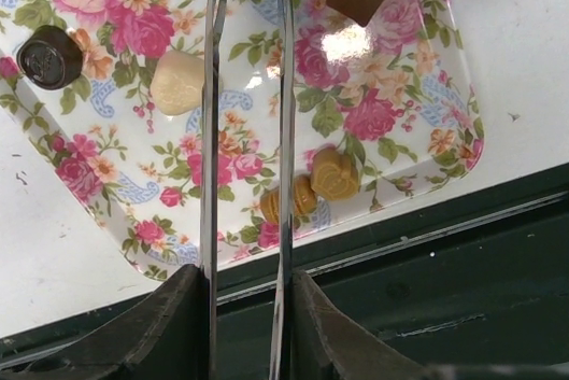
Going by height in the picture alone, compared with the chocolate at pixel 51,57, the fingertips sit lower.
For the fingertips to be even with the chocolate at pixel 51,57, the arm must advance 11.9 centimetres.
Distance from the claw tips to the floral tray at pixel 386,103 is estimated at 13.5 centimetres.
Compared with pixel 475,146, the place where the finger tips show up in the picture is lower.
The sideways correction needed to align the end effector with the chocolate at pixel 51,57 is 9.7 centimetres left.
